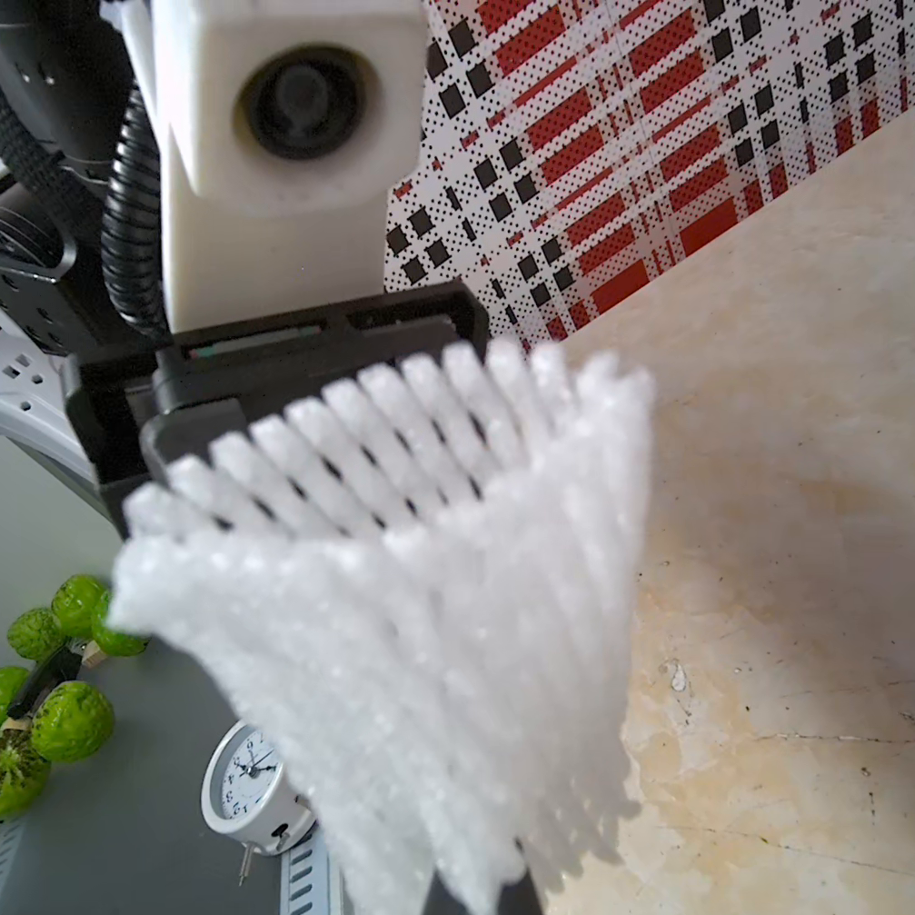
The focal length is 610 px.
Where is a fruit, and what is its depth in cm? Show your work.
Position in the image: (72, 724)
Edges: (46, 699), (98, 750)
Size in the image = √((98 - 46)² + (750 - 699)²) = 73 px
Real size ≈ 6.8 cm
Depth = focal length · real size / size in the image = 610 · 6.8 / 73 = 56.8 cm
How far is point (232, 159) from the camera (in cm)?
8.6
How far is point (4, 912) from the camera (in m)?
0.552
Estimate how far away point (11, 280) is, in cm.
22.7
